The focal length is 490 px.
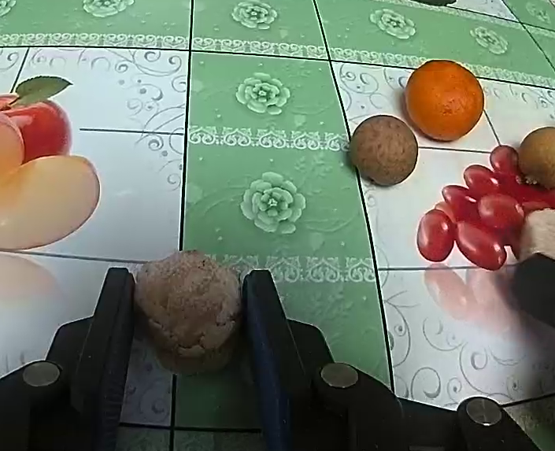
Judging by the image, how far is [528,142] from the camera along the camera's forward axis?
0.549ft

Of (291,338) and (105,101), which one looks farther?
(105,101)

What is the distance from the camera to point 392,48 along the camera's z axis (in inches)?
8.10

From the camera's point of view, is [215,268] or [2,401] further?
[215,268]

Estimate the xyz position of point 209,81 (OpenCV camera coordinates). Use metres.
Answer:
(-0.025, -0.054, 0.175)

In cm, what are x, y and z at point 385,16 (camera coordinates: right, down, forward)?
(5.6, -10.0, 21.9)

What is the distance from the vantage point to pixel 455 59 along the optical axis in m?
0.211

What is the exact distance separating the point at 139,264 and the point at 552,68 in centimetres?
23.3

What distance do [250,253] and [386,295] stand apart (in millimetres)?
42

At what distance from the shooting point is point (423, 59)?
0.676 feet

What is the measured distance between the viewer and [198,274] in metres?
0.114

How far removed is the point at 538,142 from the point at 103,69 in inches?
6.68

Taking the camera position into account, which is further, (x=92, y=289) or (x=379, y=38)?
(x=379, y=38)

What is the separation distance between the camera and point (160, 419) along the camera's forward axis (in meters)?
0.112

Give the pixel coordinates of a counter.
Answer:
(278,299)

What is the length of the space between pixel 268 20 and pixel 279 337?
0.155m

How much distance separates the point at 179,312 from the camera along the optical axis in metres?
0.109

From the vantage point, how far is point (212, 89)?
174 millimetres
